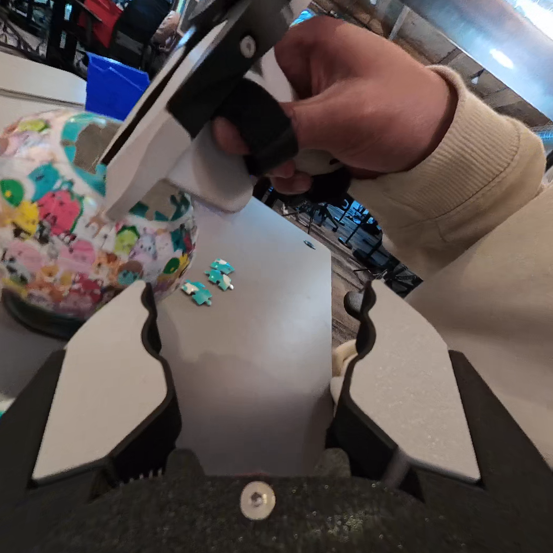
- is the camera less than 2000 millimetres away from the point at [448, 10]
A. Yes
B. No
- B
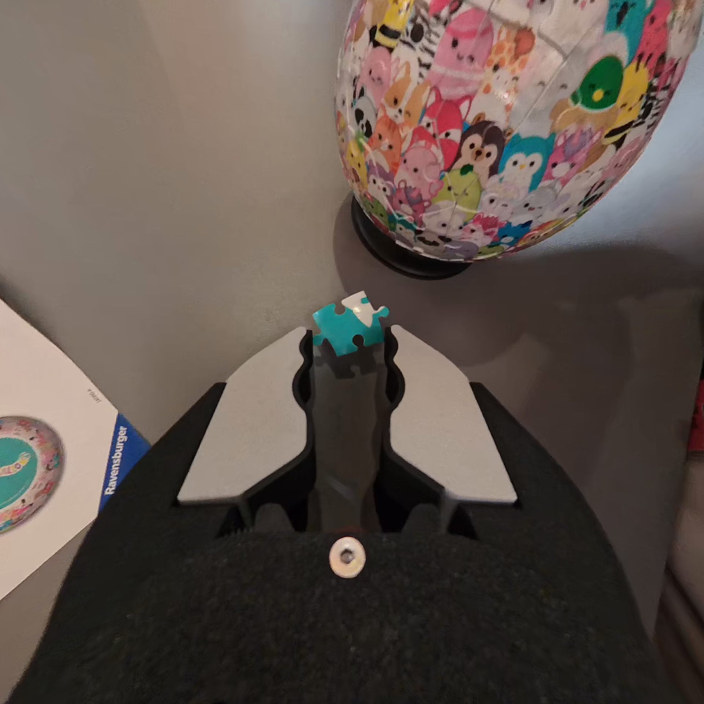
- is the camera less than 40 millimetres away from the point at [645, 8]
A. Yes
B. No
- B
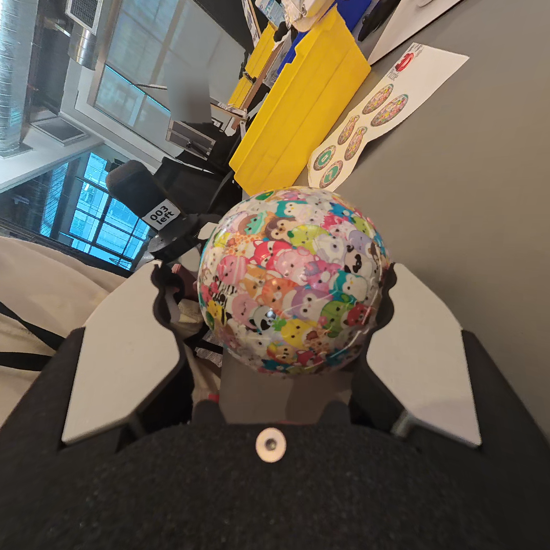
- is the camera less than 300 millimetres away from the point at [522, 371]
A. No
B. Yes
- B
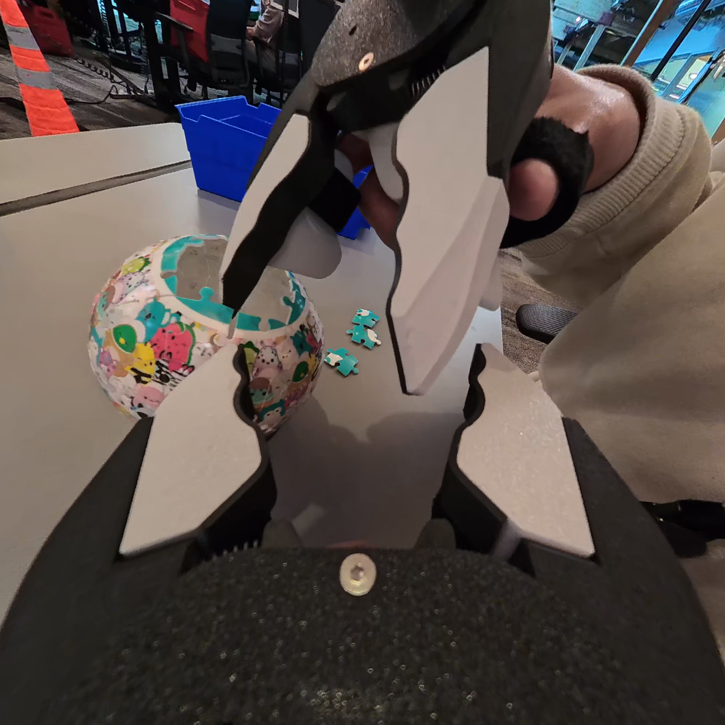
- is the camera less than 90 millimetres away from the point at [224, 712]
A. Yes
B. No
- A
